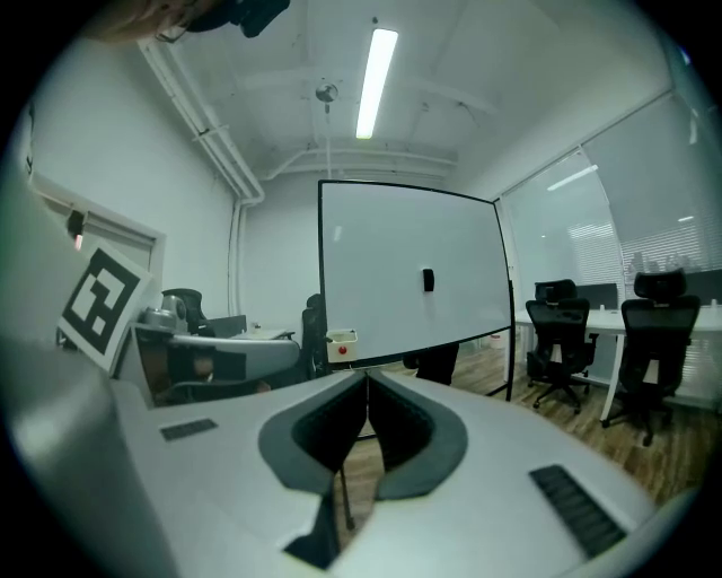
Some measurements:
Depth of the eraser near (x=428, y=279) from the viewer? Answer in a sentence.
The eraser near (x=428, y=279) sits about 77 cm away.
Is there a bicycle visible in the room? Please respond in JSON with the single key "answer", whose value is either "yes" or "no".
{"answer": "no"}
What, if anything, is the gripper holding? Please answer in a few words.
Nothing
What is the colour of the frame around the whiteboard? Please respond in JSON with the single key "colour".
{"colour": "black"}
